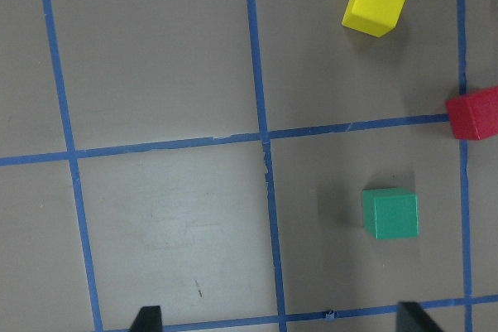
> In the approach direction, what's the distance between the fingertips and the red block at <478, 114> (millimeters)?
about 268mm
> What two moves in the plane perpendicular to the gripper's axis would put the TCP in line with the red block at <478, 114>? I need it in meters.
0.24m right and 0.09m up
